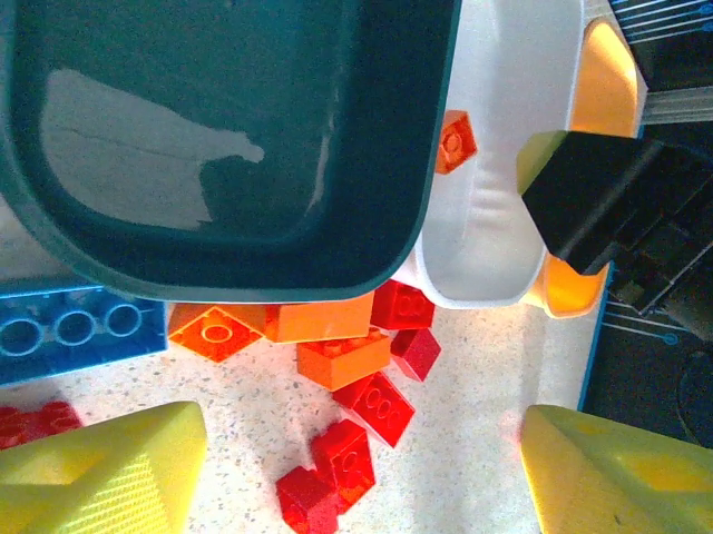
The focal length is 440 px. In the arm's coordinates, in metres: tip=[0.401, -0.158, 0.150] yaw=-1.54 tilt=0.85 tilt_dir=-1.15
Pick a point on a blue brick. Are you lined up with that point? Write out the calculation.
Blue brick: at (72, 328)
Spot straight below the gripper: (154, 316)
Offset right in the picture ≈ -0.027 m
Offset up in the picture ≈ 0.001 m
Picture right, in the arm's axes = (cos(yaw), sin(yaw)) = (cos(-1.54), sin(-1.54)) = (0.031, -1.000)
Picture up, in the arm's axes = (-sin(yaw), cos(yaw)) = (1.000, 0.031)
Move = offset right * picture right + offset up * picture up = -0.027 * (0.031, -1.000) + 0.001 * (1.000, 0.031) = (0.000, 0.027) m
Goal = tip + move = (0.401, -0.158) + (0.000, 0.027) = (0.401, -0.131) m
Distance to move = sqrt(0.000^2 + 0.027^2) = 0.027 m
Lined up (within 0.02 m)? 0.027 >= 0.02, so no
